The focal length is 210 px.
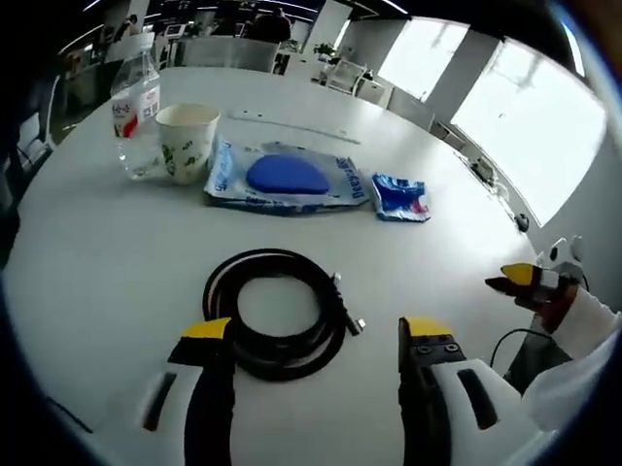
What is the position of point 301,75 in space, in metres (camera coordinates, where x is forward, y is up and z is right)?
(2.349, 2.254, -0.221)

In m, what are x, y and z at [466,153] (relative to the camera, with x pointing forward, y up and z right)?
(1.839, 0.911, 1.769)

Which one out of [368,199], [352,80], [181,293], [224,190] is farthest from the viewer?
[352,80]

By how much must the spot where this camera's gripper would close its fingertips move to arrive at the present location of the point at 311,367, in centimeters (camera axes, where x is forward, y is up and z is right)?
(0.6, -5.3, -0.2)

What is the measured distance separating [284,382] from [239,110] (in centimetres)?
46.6

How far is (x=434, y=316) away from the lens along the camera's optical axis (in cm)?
21.1

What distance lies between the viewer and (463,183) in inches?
25.93

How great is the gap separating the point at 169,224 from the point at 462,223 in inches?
21.80

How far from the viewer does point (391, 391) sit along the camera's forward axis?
14.0 centimetres

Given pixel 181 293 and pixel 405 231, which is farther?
pixel 405 231

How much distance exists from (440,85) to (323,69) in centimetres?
181.8

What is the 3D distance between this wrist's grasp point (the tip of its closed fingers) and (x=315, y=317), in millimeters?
49

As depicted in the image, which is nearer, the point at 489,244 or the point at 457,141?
the point at 489,244

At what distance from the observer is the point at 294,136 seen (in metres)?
0.354

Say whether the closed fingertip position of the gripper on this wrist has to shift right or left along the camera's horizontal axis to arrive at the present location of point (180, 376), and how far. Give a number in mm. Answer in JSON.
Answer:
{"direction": "left", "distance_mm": 48}

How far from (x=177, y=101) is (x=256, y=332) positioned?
0.505 meters

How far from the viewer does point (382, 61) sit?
3.110 metres

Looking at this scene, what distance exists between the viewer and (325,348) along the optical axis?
0.474ft

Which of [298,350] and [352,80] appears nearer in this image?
[298,350]

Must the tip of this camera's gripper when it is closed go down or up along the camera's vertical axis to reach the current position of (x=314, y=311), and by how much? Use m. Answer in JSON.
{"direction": "down", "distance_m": 0.020}

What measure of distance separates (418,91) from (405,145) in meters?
3.028

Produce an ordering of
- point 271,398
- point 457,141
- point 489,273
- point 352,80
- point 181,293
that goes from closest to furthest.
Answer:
point 271,398
point 181,293
point 489,273
point 457,141
point 352,80

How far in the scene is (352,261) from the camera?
22.1 centimetres

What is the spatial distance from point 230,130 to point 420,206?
1.199ft

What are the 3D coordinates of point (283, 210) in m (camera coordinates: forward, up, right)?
(0.227, 0.023, -0.038)

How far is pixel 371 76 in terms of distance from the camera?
8.706 ft

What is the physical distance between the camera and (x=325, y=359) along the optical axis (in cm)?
13.6
